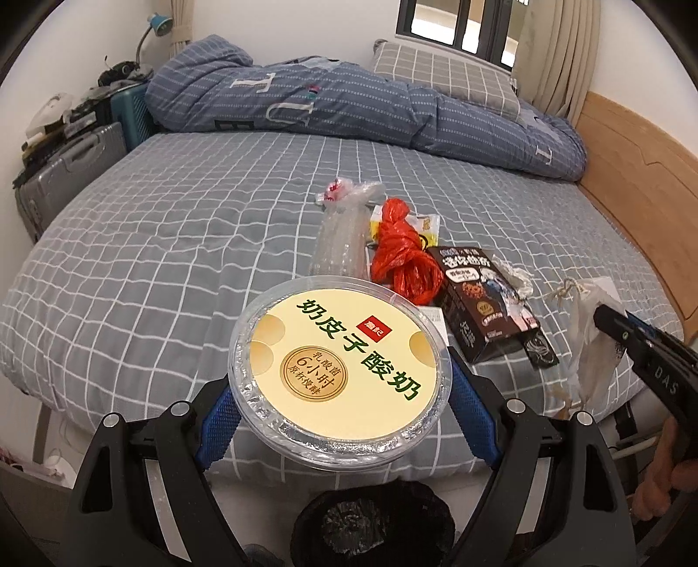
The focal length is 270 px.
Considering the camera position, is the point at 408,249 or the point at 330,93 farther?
the point at 330,93

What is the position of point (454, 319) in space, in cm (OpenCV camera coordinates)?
(12.0, 3.6, 28.0)

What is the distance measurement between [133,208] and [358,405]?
1.858 feet

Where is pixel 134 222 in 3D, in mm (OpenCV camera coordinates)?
(-382, -116, 363)

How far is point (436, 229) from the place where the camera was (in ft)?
1.286

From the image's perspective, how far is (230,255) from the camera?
32.5 centimetres

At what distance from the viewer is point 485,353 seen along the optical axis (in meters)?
0.244

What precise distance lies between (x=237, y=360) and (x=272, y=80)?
913 millimetres

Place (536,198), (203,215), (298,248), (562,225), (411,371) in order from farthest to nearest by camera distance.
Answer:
(536,198) > (562,225) > (203,215) > (298,248) > (411,371)

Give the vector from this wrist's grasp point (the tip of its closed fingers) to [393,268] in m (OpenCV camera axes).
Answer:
(0.057, -0.057, 0.194)

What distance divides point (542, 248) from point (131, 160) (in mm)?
1162

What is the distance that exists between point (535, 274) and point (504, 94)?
85.9 centimetres

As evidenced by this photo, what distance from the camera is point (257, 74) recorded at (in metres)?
0.660

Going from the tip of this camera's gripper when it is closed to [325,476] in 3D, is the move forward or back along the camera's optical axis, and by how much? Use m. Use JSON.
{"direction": "forward", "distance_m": 0.066}

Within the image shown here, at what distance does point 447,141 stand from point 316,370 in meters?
0.906

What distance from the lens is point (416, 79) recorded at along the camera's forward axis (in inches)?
30.13

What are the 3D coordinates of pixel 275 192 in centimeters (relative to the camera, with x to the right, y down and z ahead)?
(-13.0, -17.3, 46.3)

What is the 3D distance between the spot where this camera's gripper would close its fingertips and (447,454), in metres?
0.181

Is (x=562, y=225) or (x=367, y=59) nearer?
(x=562, y=225)

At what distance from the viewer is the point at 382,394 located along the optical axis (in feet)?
0.287

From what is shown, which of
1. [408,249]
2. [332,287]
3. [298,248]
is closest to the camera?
[332,287]

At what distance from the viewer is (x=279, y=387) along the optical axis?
0.274 ft

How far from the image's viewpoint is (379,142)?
2.591ft

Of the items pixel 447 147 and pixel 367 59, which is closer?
pixel 447 147

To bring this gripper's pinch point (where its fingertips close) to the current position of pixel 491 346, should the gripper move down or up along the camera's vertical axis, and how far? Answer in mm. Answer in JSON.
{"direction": "down", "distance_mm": 24}

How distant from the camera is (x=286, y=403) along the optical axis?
80mm

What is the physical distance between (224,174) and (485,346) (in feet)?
1.926
